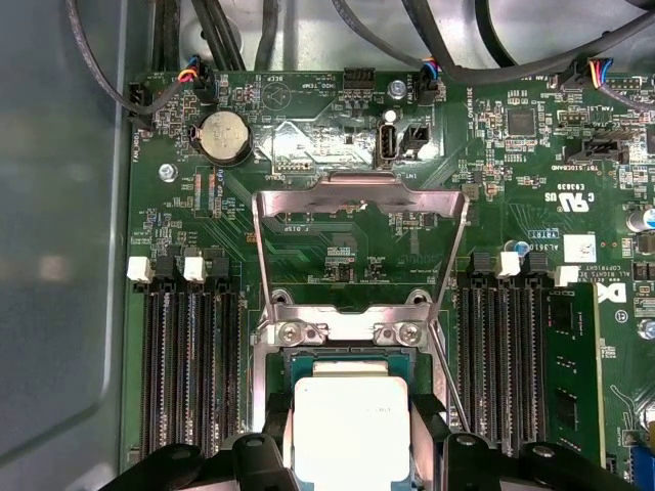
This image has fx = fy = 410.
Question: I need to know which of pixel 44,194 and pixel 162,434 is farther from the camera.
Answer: pixel 162,434

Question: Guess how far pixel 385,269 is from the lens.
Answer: 6.4 inches

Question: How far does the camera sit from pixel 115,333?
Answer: 6.2 inches

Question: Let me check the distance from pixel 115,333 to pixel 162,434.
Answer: 1.7 inches

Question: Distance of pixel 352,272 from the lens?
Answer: 6.4 inches

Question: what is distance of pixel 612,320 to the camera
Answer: 6.4 inches

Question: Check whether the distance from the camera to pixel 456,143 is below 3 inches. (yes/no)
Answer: no

